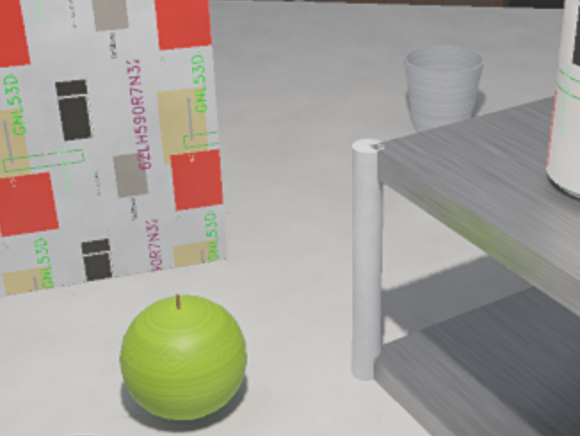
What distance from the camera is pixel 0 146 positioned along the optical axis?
674mm

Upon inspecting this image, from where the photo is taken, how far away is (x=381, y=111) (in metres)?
1.038

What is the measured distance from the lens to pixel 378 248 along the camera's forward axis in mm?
577

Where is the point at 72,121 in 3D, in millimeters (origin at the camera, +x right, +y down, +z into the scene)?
(-159, -70, 679)

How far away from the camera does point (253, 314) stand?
2.294ft

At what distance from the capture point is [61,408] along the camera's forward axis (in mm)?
613

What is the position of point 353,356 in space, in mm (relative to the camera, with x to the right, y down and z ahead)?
(43, 94, 624)

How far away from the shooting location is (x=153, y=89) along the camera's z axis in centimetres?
68.4

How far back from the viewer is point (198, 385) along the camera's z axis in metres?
0.559

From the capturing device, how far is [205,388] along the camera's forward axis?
1.843 feet

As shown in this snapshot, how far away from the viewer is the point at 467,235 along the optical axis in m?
0.486

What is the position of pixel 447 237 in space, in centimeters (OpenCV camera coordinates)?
(13.5, 1.7, 78.9)
